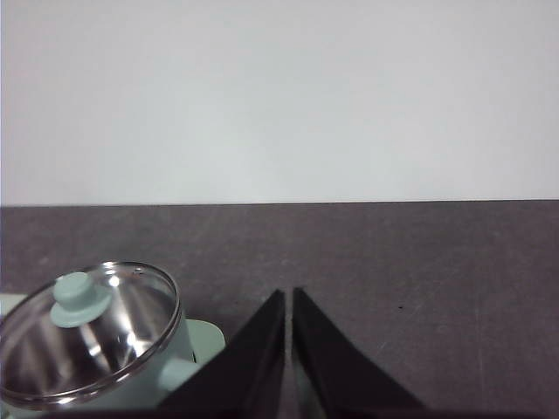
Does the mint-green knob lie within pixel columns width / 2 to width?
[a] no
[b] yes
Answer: a
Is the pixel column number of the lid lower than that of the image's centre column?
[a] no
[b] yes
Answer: b
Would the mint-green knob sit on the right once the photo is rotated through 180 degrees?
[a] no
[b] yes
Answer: b
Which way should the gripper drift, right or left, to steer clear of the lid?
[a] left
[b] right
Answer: b
